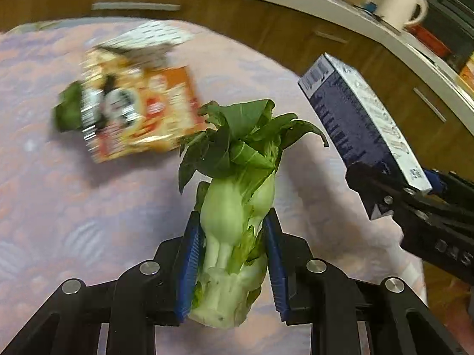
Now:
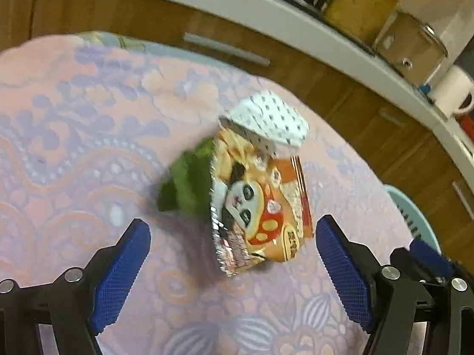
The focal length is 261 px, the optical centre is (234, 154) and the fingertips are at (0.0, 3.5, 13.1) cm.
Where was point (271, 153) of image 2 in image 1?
[147, 63]
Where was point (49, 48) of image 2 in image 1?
out of view
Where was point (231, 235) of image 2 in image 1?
[104, 130]
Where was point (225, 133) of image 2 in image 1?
[93, 54]
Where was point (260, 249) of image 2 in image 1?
[139, 140]
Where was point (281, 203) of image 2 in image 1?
[165, 103]
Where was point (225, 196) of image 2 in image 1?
[101, 104]
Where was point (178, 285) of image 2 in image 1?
[76, 186]
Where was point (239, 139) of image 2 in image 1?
[109, 56]
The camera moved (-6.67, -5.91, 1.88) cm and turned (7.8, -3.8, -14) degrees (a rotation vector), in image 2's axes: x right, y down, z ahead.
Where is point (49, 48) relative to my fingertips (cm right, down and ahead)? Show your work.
Same point in image 1: out of view, so can't triangulate
Depth ≈ 18.9 cm
Right of the camera ≈ -17.7 cm
Down from the camera ≈ -10.2 cm
Offset = (right, down, depth) - fingertips = (-17.7, -10.2, 18.9) - (0.0, 3.5, 13.1) = (-17.7, -13.7, 5.8) cm
Is that point where the fingertips would close? no
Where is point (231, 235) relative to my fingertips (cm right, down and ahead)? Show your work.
Same point in image 1: (104, 130)
Lens distortion: too large to triangulate
Depth ≈ 14.2 cm
Right of the camera ≈ -0.2 cm
Down from the camera ≈ 4.6 cm
Offset = (right, down, depth) - fingertips = (-0.2, 4.6, 14.2) - (0.0, 3.5, 13.1) = (-0.2, 1.1, 1.1) cm
Is that point where the fingertips would close? maybe
